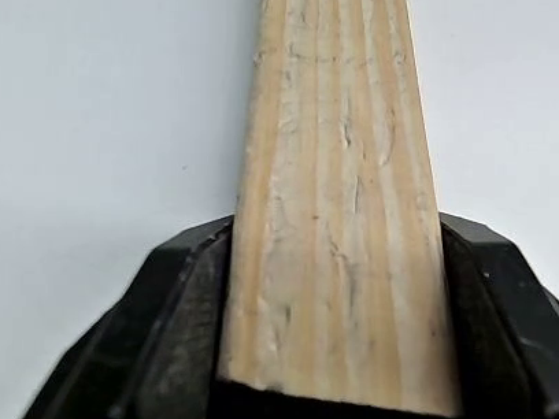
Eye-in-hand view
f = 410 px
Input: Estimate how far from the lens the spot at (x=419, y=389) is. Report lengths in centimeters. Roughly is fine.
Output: 7cm, roughly.
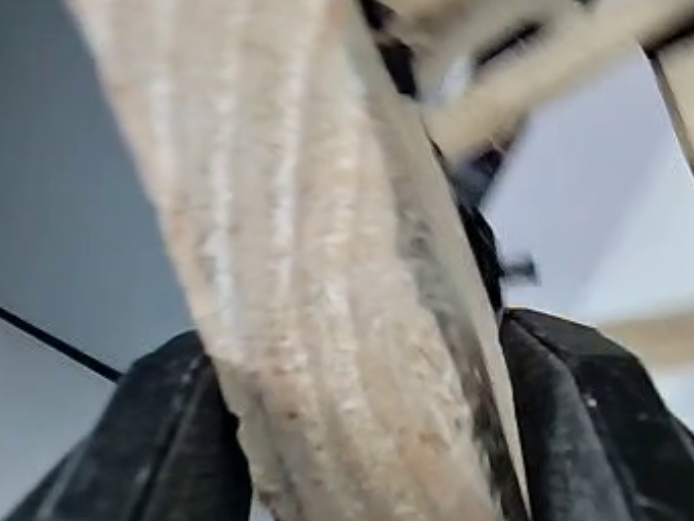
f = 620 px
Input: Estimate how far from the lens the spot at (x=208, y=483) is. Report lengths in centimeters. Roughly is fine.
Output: 6cm, roughly.
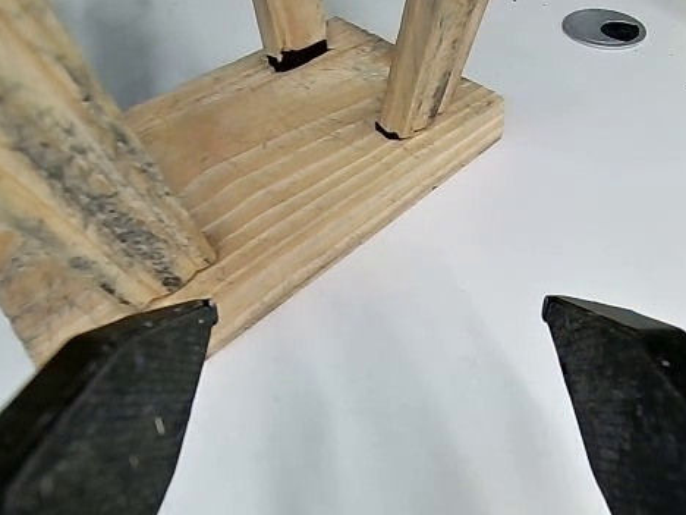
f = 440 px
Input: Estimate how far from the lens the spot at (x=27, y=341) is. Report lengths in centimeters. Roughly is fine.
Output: 17cm, roughly.
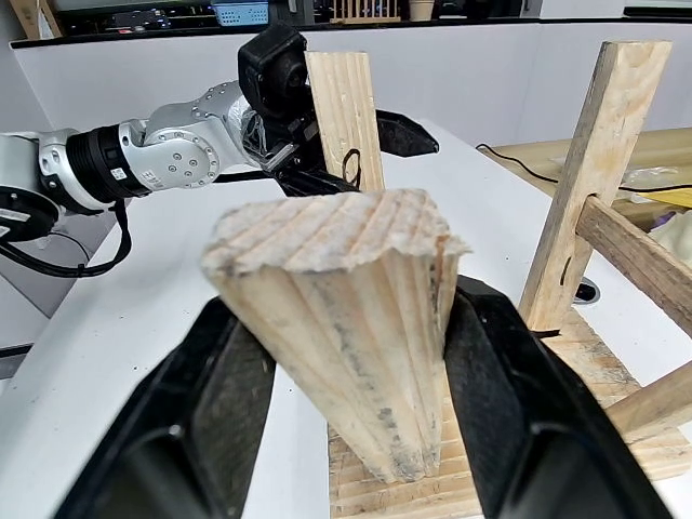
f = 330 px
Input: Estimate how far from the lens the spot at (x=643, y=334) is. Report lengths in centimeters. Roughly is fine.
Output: 29cm, roughly.
